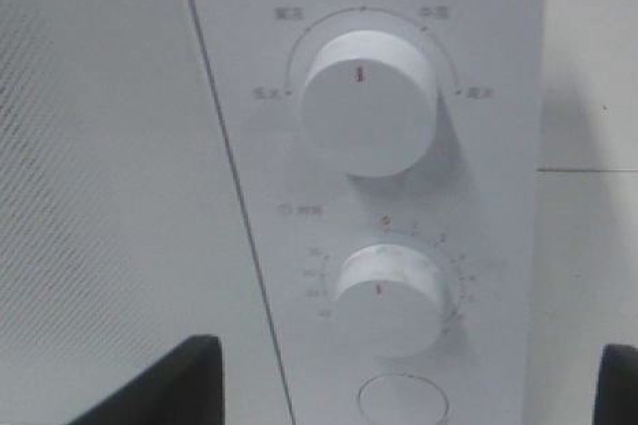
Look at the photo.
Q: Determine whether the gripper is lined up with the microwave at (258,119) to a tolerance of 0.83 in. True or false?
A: false
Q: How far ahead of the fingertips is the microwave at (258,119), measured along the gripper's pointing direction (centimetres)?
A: 9.1 cm in the pointing direction.
